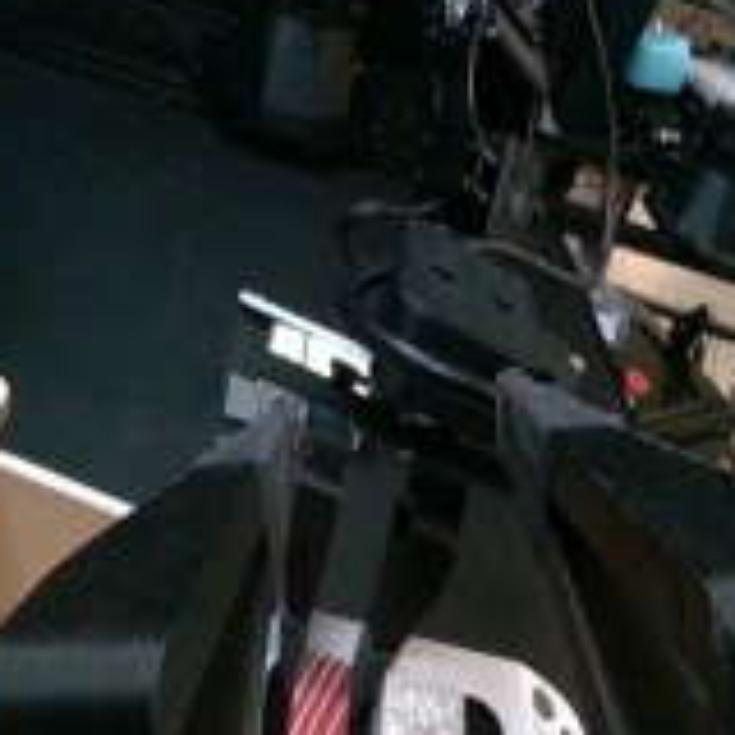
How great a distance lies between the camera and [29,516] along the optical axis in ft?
0.84

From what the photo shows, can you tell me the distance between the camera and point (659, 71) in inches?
38.53

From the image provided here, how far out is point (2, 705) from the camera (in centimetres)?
7.2

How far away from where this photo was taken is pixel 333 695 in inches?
9.99

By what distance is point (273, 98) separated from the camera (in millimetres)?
649

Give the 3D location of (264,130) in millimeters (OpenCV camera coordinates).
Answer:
(-91, -157, 629)

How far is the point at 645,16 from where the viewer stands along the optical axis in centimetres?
97.3

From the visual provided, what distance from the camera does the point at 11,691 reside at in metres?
0.07

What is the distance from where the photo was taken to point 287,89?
64.7 cm

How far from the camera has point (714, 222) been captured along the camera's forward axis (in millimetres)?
732
